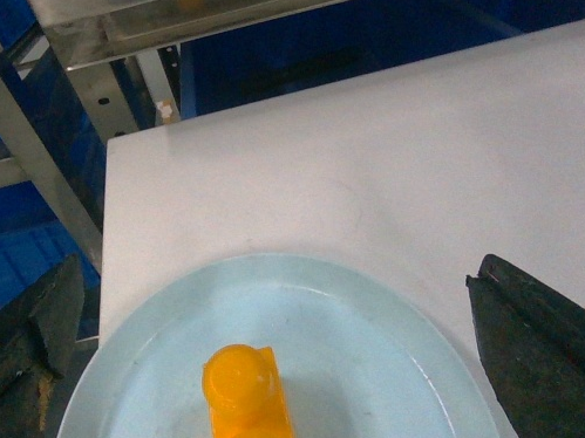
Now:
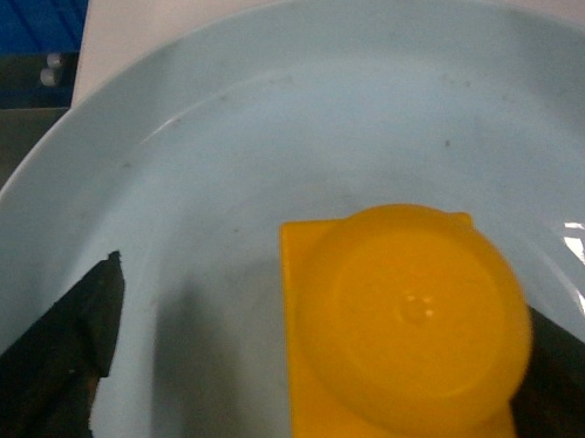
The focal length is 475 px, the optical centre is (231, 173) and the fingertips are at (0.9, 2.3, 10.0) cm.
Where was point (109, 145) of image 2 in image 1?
[126, 351]
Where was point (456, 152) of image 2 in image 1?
[293, 323]
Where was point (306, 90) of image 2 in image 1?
[218, 305]
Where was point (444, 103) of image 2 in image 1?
[284, 300]
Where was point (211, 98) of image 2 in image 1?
[173, 319]
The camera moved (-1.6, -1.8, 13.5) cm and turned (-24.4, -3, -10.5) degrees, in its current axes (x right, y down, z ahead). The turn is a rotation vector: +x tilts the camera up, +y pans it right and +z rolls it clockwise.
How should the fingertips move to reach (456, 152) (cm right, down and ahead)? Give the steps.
Same point in image 1: (293, 323)
Lens distortion: small
Corrected for the turn = (293, 323) rotated by (24.4, 3, 10.5) degrees = (306, 128)
Disparity in x = 306 − 456 = -150 px
Pixels from centre = 306 − 231 = 75 px
Depth = (focal length × move right − pixels from centre × move ahead) / disparity = (475 × (-1.6) − 75 × 13.5) / (-150) = (-760 − 1012.5) / (-150) = -1772.5 / (-150) = 11.8 cm
Right of the camera = (x − centre x) × depth / focal length = (456 − 231) × 11.8 / 475 = 5.6 cm
Down from the camera = (y − centre y) × depth / focal length = (152 − 173) × 11.8 / 475 = -0.5 cm
From the fingertips = (right, down, depth) − fingertips = (5.6, -0.5, 11.8) − (0.9, 2.3, 10.0) = (4.7, -2.8, 1.8) cm
Between the fingers? no
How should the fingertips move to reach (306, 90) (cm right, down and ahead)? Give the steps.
Same point in image 1: (218, 305)
Lens distortion: small
Corrected for the turn = (218, 305) rotated by (24.4, 3, 10.5) degrees = (238, 98)
Disparity in x = 238 − 306 = -68 px
Pixels from centre = 238 − 231 = 7 px
Depth = (focal length × move right − pixels from centre × move ahead) / disparity = (475 × (-1.6) − 7 × 13.5) / (-68) = (-760 − 94.5) / (-68) = -854.5 / (-68) = 12.6 cm
Right of the camera = (x − centre x) × depth / focal length = (306 − 231) × 12.6 / 475 = 2.0 cm
Down from the camera = (y − centre y) × depth / focal length = (90 − 173) × 12.6 / 475 = -2.2 cm
From the fingertips = (right, down, depth) − fingertips = (2.0, -2.2, 12.6) − (0.9, 2.3, 10.0) = (1.1, -4.5, 2.6) cm
Between the fingers? no
